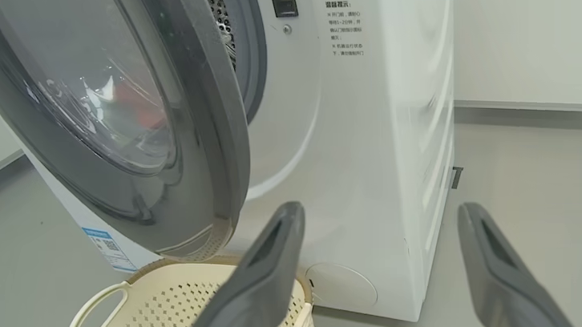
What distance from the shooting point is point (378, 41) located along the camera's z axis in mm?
335

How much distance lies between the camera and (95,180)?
0.545m

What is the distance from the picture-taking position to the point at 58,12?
524 mm

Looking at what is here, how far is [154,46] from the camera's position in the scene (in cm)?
26.0

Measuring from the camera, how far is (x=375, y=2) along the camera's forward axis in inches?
12.59

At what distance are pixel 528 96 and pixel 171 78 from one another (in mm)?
872

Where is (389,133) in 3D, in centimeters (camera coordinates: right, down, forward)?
(9.3, -3.0, 37.8)

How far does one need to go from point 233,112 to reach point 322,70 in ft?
0.400

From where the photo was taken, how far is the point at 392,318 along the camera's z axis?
0.555 m

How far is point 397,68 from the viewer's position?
356 millimetres

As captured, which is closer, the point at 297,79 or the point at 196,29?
the point at 196,29

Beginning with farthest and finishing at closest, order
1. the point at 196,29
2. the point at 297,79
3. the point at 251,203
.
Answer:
the point at 251,203 > the point at 297,79 > the point at 196,29

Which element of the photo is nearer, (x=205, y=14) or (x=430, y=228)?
(x=205, y=14)

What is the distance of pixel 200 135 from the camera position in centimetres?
28.5

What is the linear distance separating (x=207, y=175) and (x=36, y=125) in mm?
346

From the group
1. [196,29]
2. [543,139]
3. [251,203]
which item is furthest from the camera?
[543,139]

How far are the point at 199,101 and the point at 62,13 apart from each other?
353 millimetres

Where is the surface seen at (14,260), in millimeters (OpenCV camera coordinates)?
(-589, 212, 949)

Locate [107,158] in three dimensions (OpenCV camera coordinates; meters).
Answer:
(-0.217, -0.005, 0.530)

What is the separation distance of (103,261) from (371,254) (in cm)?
62.0

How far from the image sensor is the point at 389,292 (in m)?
0.521

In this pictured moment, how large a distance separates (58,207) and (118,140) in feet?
2.162

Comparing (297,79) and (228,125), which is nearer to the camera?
(228,125)
